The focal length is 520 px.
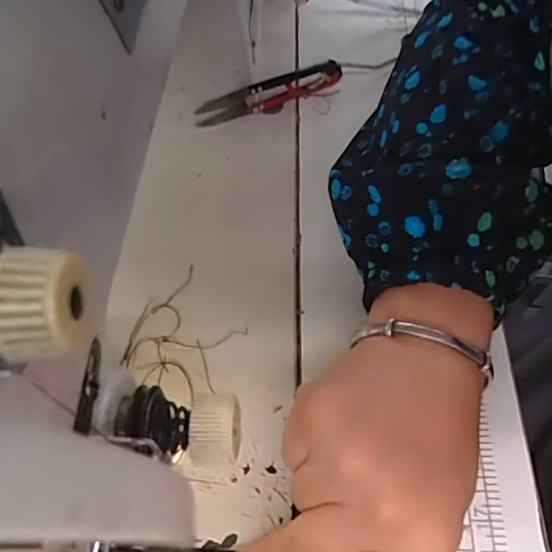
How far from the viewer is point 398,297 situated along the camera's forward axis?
233mm

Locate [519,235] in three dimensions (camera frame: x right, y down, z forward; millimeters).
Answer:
(114, -19, 241)

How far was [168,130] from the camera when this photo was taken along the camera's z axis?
1.144ft

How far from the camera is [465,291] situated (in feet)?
0.740

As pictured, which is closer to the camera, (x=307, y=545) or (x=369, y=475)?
(x=369, y=475)

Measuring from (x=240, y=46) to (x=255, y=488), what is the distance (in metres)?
0.256

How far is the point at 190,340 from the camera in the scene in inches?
11.46

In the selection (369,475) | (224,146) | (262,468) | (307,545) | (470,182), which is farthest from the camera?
(224,146)

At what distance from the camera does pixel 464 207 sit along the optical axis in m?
0.230

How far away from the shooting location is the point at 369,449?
0.186 meters

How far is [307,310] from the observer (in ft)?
0.970

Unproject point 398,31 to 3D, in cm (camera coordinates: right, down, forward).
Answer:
(9.5, -18.8, 39.7)

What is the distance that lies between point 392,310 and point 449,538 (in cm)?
9.2

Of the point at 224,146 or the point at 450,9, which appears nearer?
the point at 450,9

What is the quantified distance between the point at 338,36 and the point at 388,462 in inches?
13.13

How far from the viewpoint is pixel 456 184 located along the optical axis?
0.229m

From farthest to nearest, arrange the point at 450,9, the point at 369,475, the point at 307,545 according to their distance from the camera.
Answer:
1. the point at 450,9
2. the point at 307,545
3. the point at 369,475

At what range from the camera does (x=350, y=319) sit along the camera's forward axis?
285mm

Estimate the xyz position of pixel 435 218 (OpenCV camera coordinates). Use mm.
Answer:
(71, -26, 230)

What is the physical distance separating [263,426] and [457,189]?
5.92 inches

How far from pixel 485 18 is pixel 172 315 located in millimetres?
238

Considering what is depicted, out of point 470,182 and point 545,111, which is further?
point 545,111

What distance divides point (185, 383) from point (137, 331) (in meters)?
0.043
